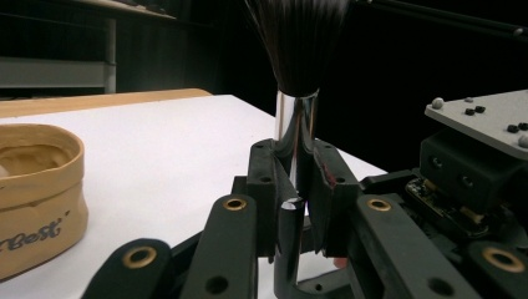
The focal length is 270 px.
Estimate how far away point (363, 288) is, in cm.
6.8
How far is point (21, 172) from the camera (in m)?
0.198
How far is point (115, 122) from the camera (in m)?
0.383
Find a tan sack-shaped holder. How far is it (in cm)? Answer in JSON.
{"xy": [42, 203], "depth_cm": 16.3}
